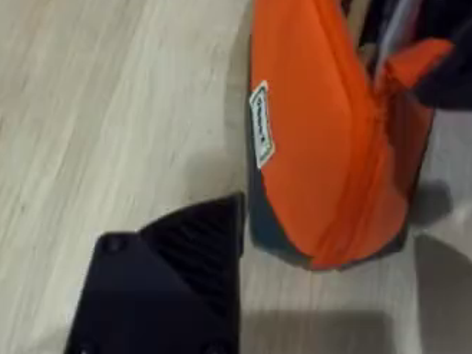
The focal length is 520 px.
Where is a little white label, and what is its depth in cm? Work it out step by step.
Pixel: (264, 144)
Edges: (257, 87), (266, 162)
Size in pixels = √((266 − 257)² + (162 − 87)²) = 76 px
Real size ≈ 3.6 cm
Distance = focal length × real size / size in pixels = 520 × 3.6 / 76 = 24.6 cm
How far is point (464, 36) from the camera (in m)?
0.15
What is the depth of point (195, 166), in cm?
28.8
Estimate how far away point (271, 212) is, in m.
0.26
